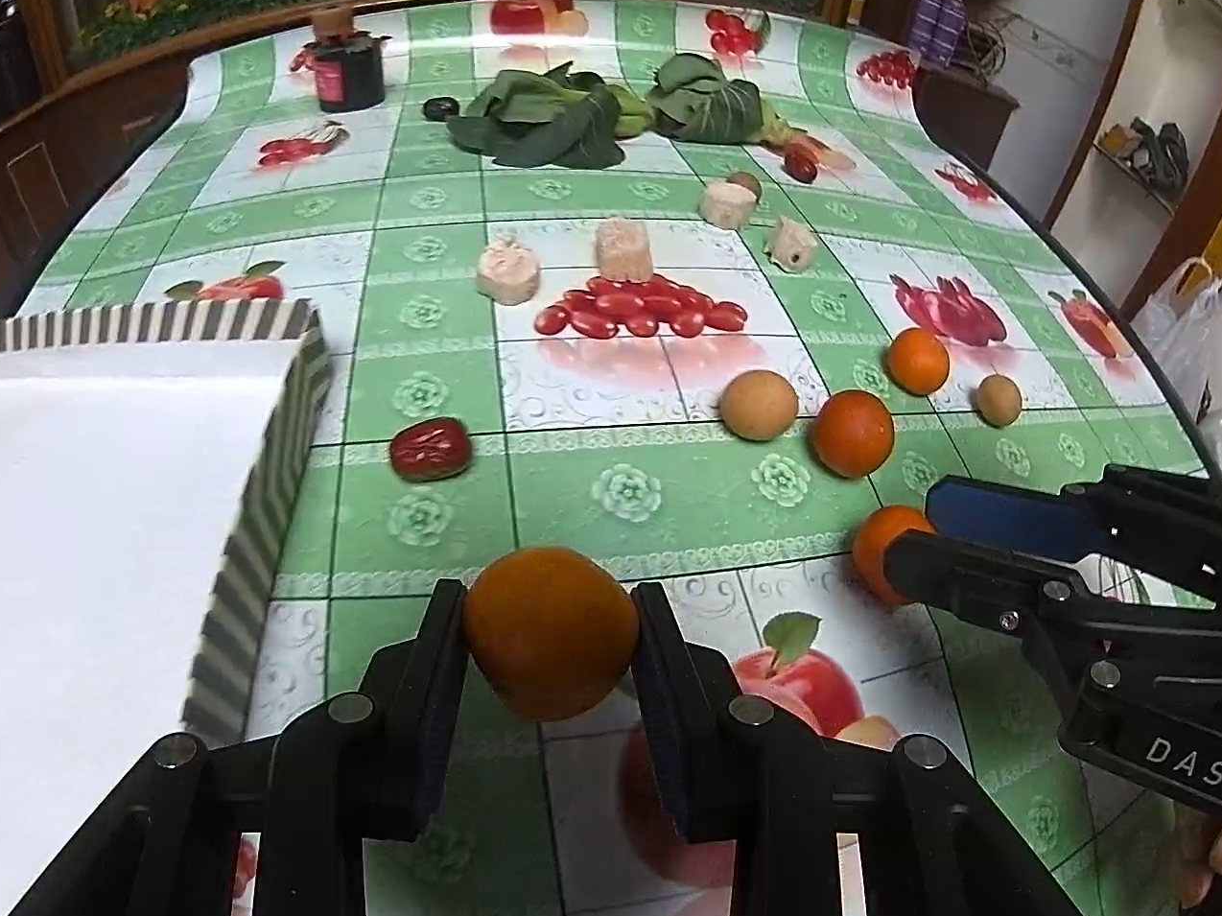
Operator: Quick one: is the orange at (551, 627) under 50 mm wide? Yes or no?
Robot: yes
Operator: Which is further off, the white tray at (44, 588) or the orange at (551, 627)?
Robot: the white tray
